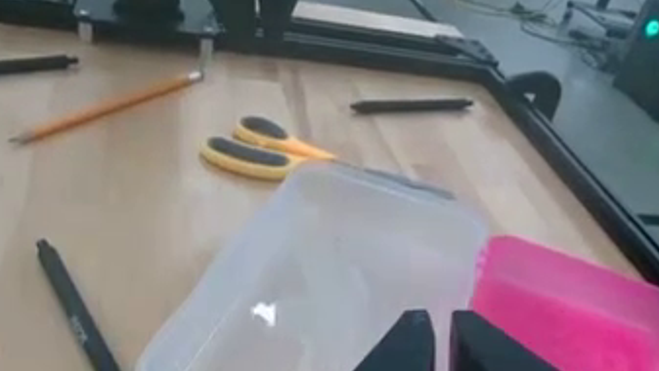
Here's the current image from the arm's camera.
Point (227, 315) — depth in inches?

13.7

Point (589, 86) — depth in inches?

140.5

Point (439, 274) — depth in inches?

15.9

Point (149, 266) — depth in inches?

14.5

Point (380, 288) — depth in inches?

15.2

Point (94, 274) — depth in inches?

14.0

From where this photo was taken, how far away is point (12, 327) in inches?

12.3

